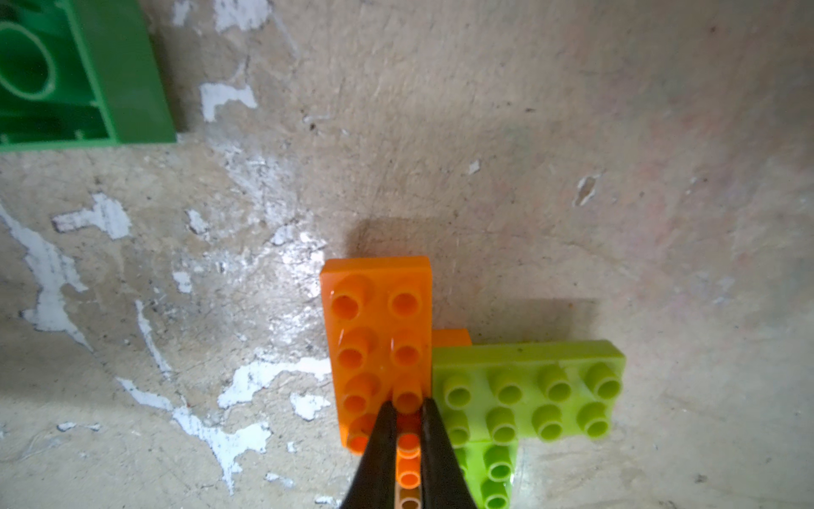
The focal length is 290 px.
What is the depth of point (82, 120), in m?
0.07
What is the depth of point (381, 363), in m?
0.09
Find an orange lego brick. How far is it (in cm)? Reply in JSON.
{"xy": [377, 292], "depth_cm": 8.3}
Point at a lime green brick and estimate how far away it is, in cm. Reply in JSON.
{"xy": [544, 391], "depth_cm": 9.2}
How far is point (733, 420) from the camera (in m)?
0.13
